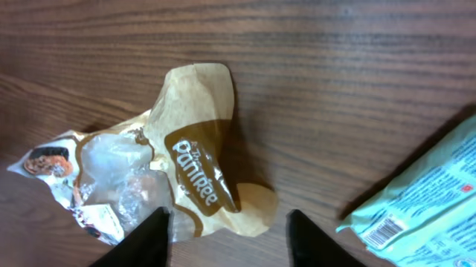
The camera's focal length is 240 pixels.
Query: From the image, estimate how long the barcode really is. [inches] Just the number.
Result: 1
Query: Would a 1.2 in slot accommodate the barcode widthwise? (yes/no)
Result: yes
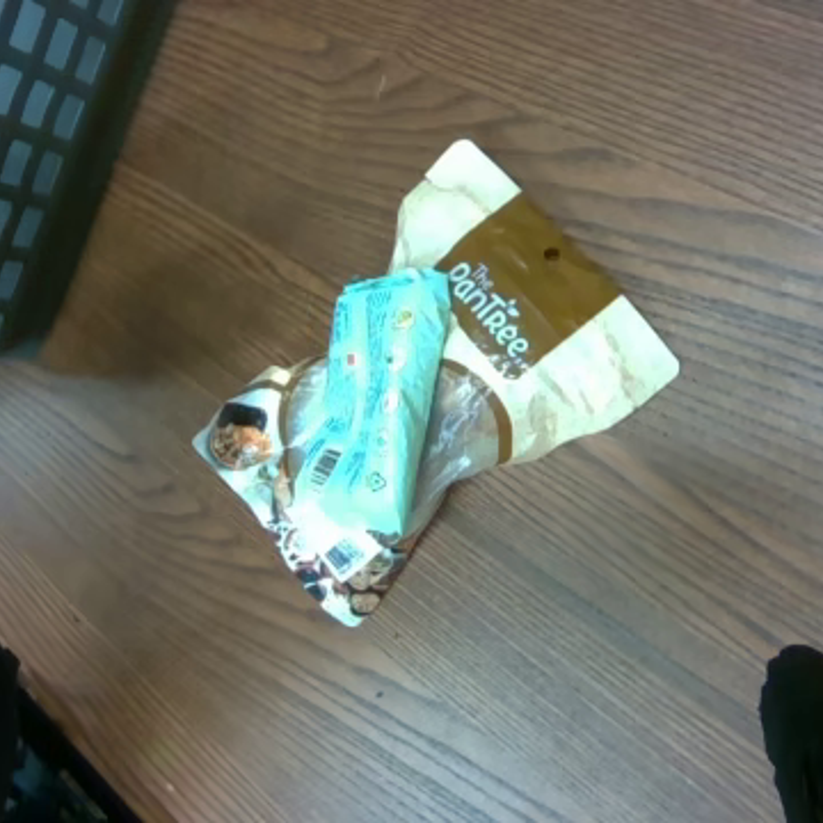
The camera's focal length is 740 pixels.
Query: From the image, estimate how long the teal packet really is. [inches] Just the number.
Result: 5
